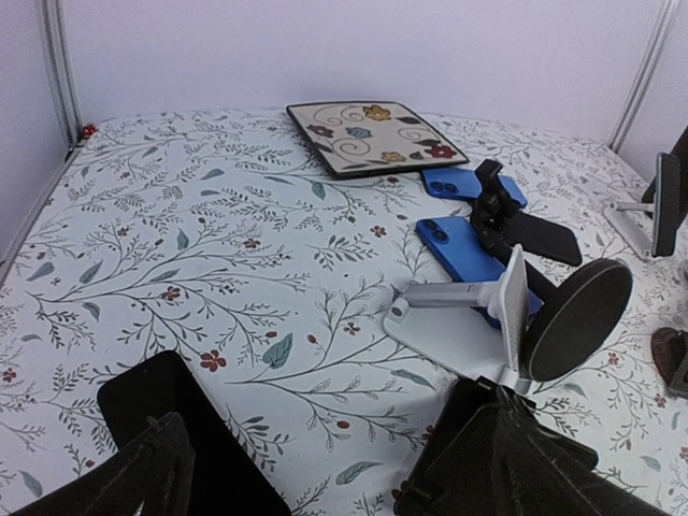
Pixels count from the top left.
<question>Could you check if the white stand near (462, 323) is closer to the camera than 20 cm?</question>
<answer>no</answer>
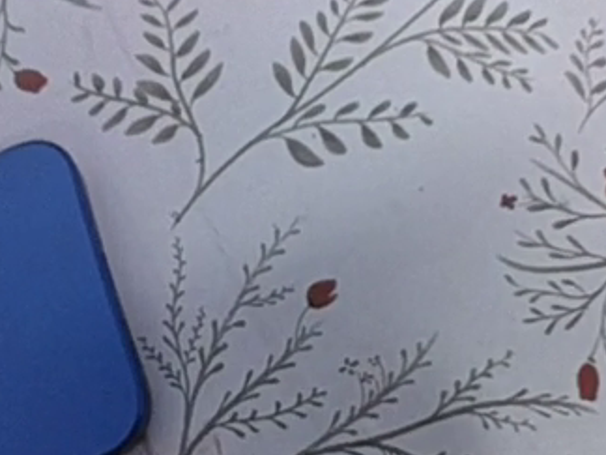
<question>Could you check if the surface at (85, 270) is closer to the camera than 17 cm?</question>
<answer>yes</answer>
